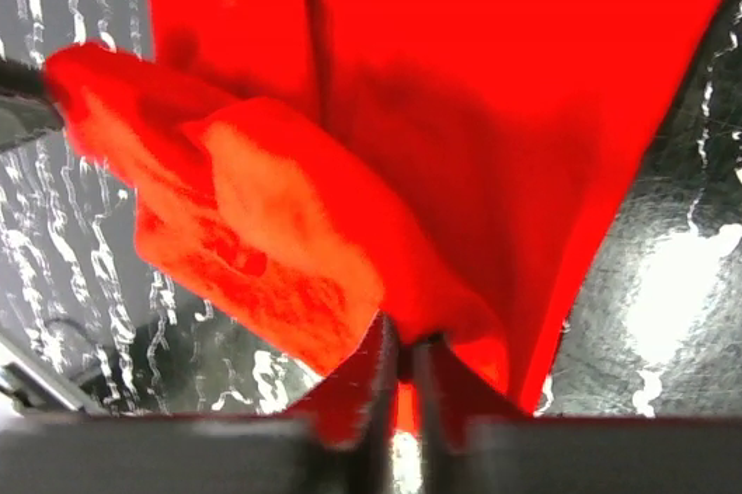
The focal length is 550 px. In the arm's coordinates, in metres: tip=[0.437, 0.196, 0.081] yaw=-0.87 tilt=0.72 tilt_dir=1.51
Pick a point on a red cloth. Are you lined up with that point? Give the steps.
Red cloth: pixel (397, 111)
Spot straight below the gripper: (496, 247)
Error right in the picture ≈ -0.041 m
Error up in the picture ≈ 0.045 m
Picture right, in the arm's axes = (cos(yaw), sin(yaw)) = (cos(-0.87), sin(-0.87)) = (0.645, -0.764)
Picture up, in the arm's axes = (-sin(yaw), cos(yaw)) = (0.764, 0.645)
Move = error right · picture right + error up · picture up = -0.041 · (0.645, -0.764) + 0.045 · (0.764, 0.645) = (0.008, 0.060) m
Goal = tip + move = (0.437, 0.196) + (0.008, 0.060) = (0.445, 0.256) m
Distance to move = √(0.008² + 0.060²) = 0.061 m
Lined up (within 0.02 m)? 0.061 ≥ 0.02, so no
